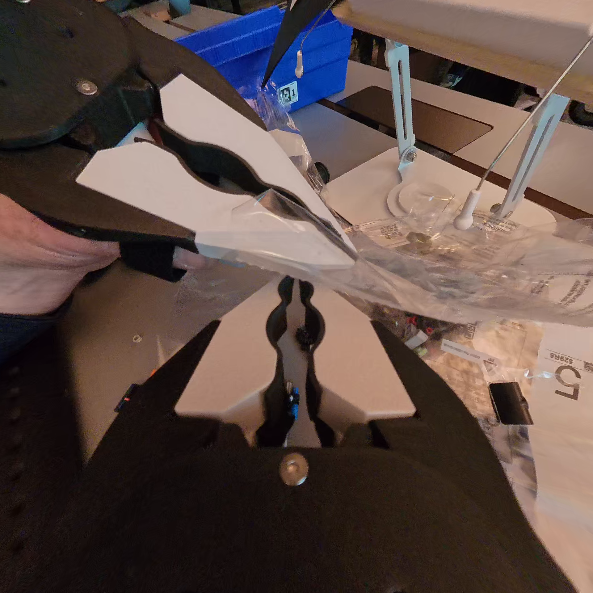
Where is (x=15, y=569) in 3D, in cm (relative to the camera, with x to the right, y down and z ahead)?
(-17.2, 16.8, 15.3)

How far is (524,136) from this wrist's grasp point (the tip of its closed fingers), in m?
0.430

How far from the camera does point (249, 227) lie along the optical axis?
90 mm

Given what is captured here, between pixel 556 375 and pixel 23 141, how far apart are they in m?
0.281

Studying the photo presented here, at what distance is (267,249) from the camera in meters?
0.095

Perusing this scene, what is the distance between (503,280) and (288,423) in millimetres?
203

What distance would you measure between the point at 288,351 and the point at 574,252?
25.2cm

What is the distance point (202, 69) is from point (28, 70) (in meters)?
0.057

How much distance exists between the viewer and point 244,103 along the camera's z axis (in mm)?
104

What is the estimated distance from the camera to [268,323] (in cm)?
9.3

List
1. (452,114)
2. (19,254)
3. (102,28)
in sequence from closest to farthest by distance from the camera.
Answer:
1. (102,28)
2. (19,254)
3. (452,114)

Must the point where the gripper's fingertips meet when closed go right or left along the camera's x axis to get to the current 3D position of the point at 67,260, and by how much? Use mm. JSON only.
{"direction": "left", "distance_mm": 114}

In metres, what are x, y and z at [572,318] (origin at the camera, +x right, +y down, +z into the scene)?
(0.170, 0.014, 0.153)

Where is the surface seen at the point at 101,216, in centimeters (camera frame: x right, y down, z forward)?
(-6.3, -2.6, 8.0)

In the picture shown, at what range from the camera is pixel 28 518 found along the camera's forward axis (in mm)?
166

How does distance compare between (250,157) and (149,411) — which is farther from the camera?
(250,157)

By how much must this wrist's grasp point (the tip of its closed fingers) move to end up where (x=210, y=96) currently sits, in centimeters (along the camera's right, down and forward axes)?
(-3.5, -6.6, -5.1)

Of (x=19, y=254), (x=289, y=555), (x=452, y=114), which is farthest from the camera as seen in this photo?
(x=452, y=114)

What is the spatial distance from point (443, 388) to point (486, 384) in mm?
131

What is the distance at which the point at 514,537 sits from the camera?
0.145 feet

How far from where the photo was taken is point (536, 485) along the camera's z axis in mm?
129

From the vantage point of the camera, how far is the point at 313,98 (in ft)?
1.556

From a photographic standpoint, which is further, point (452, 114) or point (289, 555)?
point (452, 114)

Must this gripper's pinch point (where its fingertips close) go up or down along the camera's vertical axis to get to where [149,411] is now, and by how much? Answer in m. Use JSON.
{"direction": "down", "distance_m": 0.044}

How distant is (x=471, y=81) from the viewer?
1.500 m

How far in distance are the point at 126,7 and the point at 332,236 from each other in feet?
6.335

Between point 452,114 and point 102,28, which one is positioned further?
point 452,114
